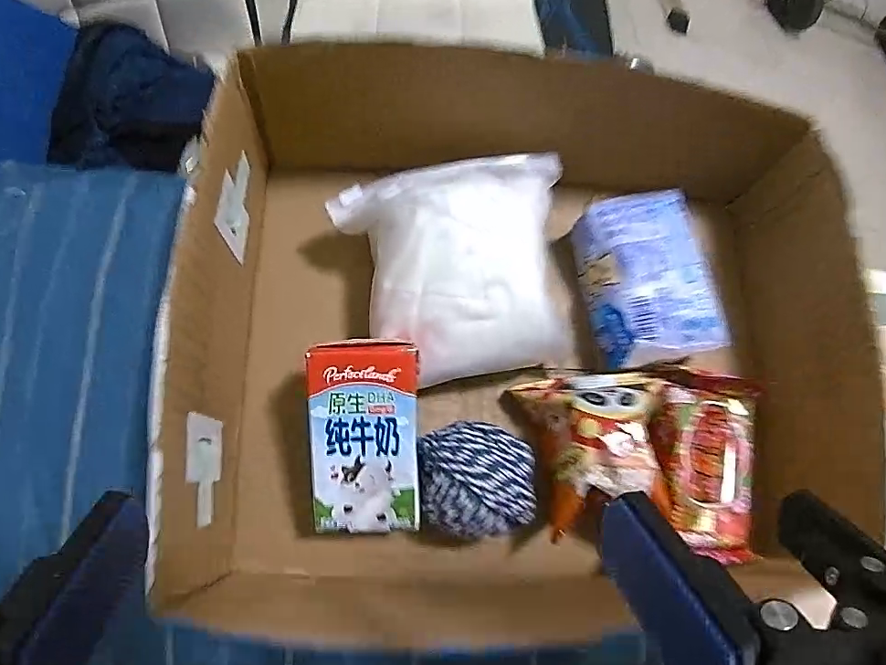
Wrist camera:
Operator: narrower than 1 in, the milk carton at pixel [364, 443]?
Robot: no
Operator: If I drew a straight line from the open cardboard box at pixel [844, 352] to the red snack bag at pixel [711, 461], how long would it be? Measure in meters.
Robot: 0.103 m
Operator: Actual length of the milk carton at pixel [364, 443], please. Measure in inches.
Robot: 3.9 in
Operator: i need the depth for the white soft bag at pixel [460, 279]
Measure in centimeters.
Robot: 28.5 cm
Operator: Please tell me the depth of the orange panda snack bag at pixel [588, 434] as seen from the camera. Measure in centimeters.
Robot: 26.8 cm
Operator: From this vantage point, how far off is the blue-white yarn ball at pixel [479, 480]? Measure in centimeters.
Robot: 26.1 cm
